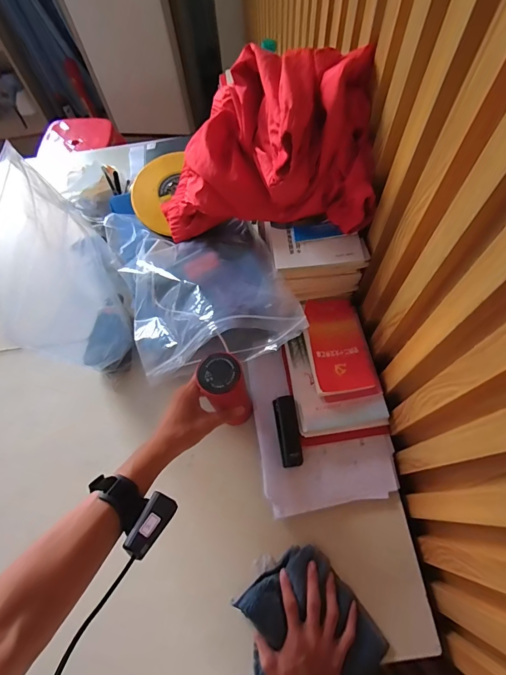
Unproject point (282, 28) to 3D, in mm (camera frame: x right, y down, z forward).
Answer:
(133, -1384, 1616)

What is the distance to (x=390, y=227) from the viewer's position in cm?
51.6

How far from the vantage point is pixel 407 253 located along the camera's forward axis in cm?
47.6

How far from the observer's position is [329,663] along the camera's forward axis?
497mm

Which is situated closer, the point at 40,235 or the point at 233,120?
the point at 40,235

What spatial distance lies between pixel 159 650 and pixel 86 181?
3.258ft

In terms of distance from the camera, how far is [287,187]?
1.824 feet

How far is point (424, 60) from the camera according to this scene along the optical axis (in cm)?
37.5

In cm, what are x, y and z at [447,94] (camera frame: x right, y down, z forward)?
(18.8, -23.4, 34.8)

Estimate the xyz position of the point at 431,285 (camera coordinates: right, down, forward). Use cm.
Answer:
(21.2, -6.2, 42.8)

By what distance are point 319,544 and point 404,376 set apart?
0.32m

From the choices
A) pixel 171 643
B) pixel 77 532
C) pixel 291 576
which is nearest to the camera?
pixel 77 532

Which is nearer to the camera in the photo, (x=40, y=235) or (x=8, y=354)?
(x=40, y=235)

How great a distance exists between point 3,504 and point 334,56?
0.90 metres

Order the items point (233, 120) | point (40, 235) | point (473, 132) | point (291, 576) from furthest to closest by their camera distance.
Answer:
point (233, 120) > point (291, 576) > point (40, 235) > point (473, 132)

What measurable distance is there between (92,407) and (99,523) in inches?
13.70

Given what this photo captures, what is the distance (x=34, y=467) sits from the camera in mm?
665

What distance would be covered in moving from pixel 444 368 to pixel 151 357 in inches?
15.70

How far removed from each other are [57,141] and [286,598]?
5.989ft

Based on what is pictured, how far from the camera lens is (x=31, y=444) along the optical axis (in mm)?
683

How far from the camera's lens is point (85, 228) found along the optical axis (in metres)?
0.63

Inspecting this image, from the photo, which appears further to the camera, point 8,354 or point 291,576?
point 8,354

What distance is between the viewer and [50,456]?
671mm
